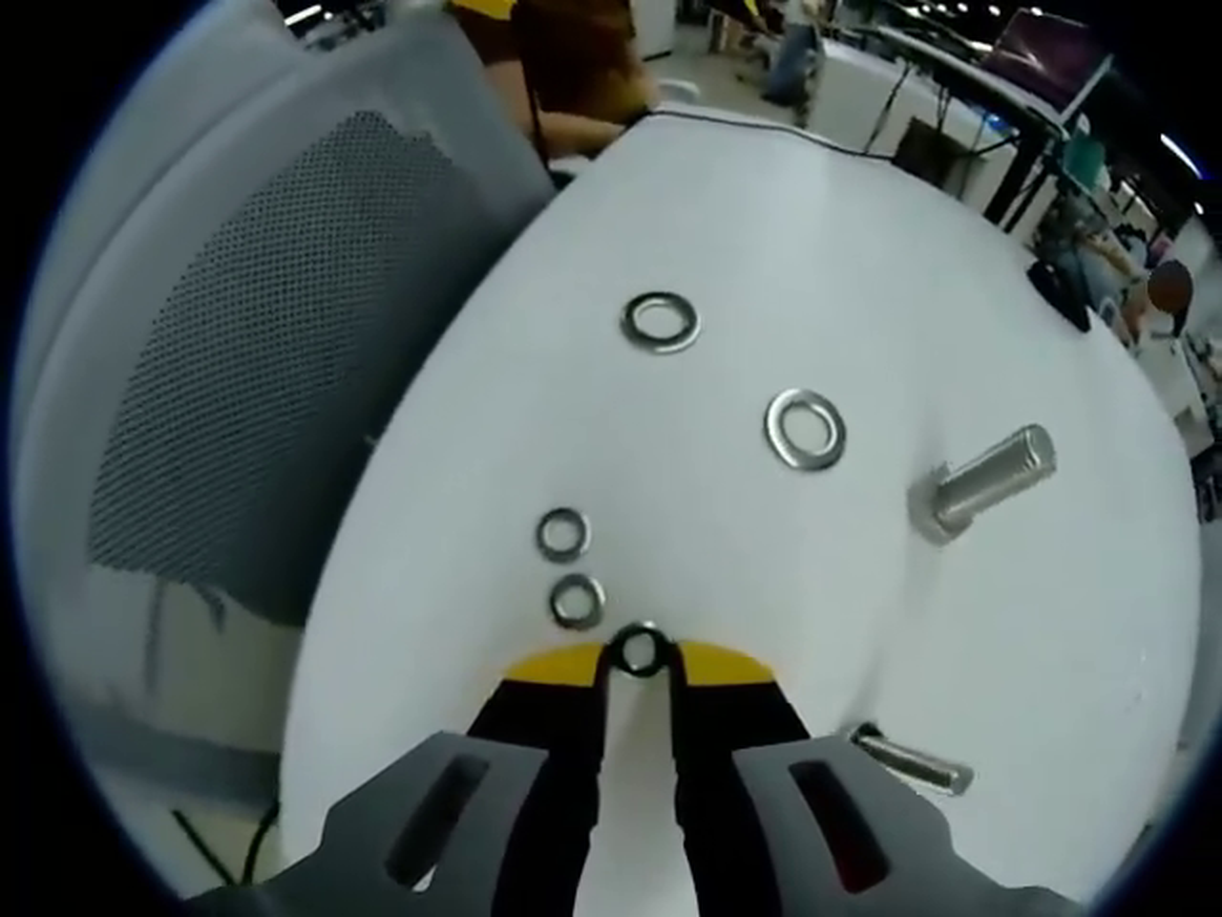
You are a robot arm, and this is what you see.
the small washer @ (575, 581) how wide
19 mm
